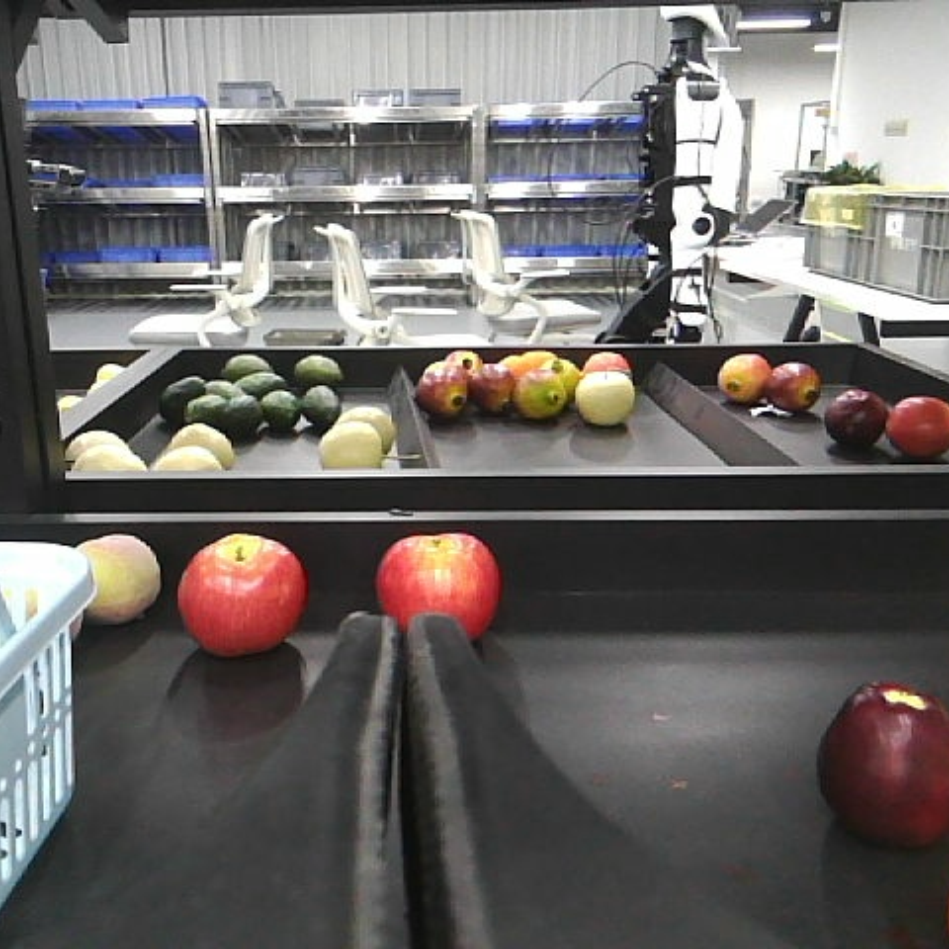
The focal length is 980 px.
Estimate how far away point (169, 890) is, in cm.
6.4
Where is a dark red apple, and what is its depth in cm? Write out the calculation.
Position in the image: (892, 762)
Edge pixels: (893, 683), (893, 845)
Size in pixels = 845 - 683 = 162 px
Physical size ≈ 8.6 cm
Distance from the camera = focal length × physical size / size in pixels = 980 × 8.6 / 162 = 52.0 cm
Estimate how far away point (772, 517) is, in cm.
87.0
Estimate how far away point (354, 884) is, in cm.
6.5
